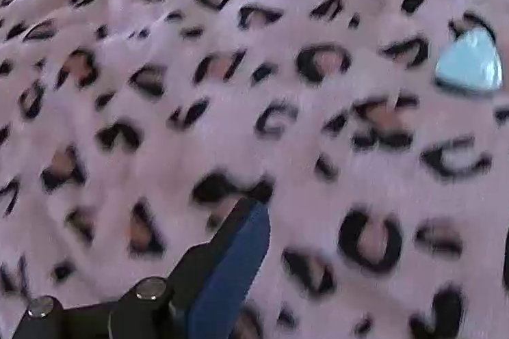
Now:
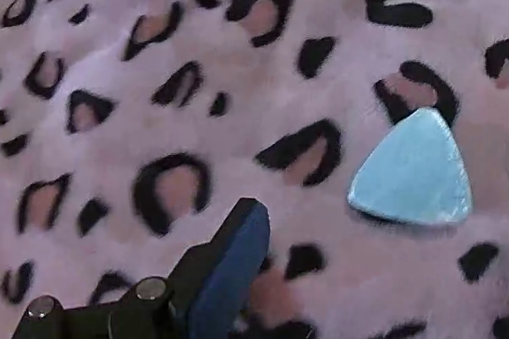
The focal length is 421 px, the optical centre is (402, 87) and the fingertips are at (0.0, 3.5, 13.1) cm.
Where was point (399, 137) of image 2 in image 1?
[463, 43]
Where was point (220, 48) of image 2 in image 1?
out of view
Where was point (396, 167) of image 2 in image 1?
[461, 57]
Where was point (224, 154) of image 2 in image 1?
[358, 46]
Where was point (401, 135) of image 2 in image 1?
[464, 42]
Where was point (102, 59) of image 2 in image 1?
out of view
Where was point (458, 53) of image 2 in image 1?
[497, 13]
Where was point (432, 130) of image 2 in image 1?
[482, 42]
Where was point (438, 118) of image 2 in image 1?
[485, 35]
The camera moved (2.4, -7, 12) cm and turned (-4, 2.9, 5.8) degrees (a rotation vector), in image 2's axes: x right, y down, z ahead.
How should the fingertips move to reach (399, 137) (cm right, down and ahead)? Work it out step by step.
Same point in image 1: (463, 43)
Lens distortion: small
Without the rotation = (463, 43) rotated by (4, -2.9, -5.8) degrees = (436, 8)
Shift in y = 8 - 137 = -129 px
Pixels from centre = 8 - 87 = -79 px
Depth = (focal length * move down - pixels from centre * move ahead) / shift = (421 * (-7) - (-79) * 12) / (-129) = (-2947 - (-948)) / (-129) = -1999 / (-129) = 15.5 cm
Right of the camera = (x - centre x) * depth / focal length = (399 - 402) * 15.5 / 421 = -0.1 cm
Down from the camera = (y - centre y) * depth / focal length = (137 - 87) * 15.5 / 421 = 1.8 cm
From the fingertips = (right, down, depth) - fingertips = (-0.1, 1.8, 15.5) - (0.0, 3.5, 13.1) = (-0.1, -1.7, 2.4) cm
Between the fingers? no
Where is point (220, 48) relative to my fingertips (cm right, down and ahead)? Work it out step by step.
Same point in image 1: out of view, so can't triangulate
Depth by eye: about 18.1 cm
Right of the camera: about -8.4 cm
Down from the camera: about -1.8 cm
From the fingertips = (right, down, depth) - fingertips = (-8.4, -1.8, 18.1) - (0.0, 3.5, 13.1) = (-8.4, -5.3, 5.0) cm
Between the fingers? no
